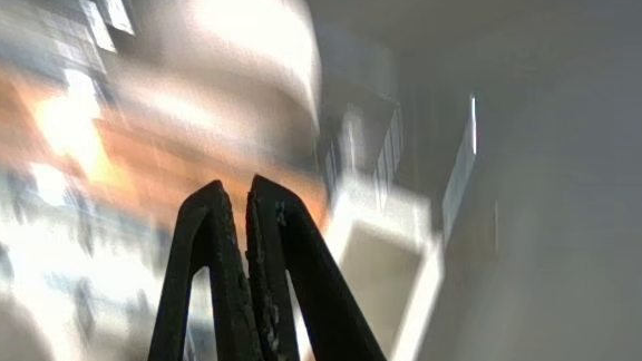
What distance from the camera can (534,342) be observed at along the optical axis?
1.249 feet

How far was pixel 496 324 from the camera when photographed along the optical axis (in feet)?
1.324

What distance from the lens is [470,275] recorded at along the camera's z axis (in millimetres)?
431

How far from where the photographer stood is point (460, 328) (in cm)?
42.1

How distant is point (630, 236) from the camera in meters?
0.360

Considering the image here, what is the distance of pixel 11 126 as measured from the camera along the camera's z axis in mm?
390

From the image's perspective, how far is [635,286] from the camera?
1.143 ft

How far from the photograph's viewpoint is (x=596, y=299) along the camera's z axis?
1.189ft

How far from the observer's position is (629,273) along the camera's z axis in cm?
35.4

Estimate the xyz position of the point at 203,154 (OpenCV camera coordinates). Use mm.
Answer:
(-71, -16, 429)

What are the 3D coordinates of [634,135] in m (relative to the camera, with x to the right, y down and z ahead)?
(0.145, -0.020, 0.380)
